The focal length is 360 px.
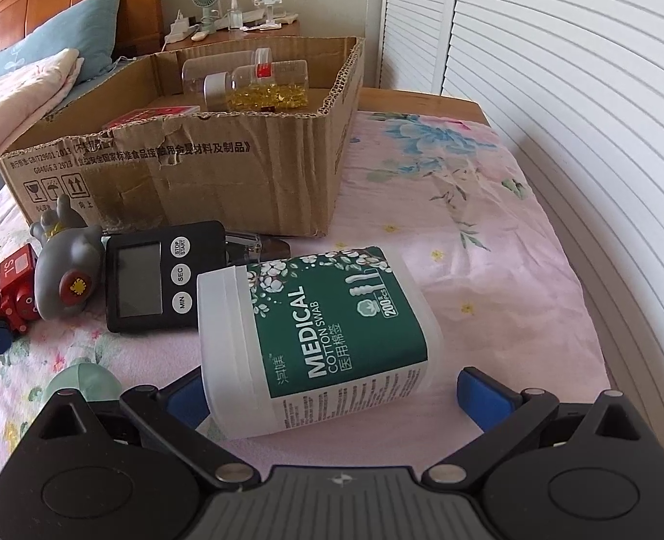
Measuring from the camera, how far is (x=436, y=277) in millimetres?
186

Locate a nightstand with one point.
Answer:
(241, 35)

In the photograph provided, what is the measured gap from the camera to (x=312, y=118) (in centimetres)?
14.9

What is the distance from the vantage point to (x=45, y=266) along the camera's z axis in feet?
0.49

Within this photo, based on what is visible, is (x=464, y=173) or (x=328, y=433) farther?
(x=464, y=173)

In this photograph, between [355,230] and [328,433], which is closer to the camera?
[328,433]

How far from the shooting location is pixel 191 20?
1.03 m

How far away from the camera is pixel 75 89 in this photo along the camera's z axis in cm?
80.5

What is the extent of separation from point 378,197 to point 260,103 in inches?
5.85

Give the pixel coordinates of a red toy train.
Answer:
[12, 287]

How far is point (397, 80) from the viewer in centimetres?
110.0

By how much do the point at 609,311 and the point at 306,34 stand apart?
56.29 inches

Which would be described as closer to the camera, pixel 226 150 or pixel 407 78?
pixel 226 150

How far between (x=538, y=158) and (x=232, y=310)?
0.44 m

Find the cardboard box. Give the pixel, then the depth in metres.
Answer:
[237, 171], 0.172 metres

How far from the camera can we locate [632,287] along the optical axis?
0.26 metres

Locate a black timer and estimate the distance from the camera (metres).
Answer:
(153, 280), 0.166 metres

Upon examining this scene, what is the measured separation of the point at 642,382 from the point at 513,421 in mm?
305

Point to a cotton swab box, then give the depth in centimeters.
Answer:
(322,335), 11.7 centimeters

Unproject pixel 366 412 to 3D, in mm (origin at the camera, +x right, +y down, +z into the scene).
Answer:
(14, 58, 139)

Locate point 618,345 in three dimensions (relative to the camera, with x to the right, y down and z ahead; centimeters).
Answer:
(29.0, 7.3, 27.5)

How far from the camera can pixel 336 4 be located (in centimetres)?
115.2
